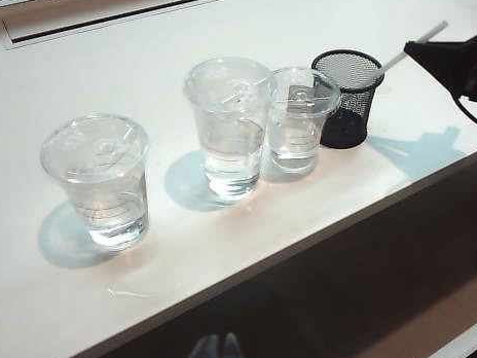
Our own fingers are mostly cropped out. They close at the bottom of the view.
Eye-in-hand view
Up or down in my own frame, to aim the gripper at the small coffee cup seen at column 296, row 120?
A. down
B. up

A.

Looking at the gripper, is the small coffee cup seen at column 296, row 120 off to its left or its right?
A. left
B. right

B.

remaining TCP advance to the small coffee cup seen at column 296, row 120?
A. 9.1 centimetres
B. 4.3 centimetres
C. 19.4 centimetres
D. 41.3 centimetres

D.

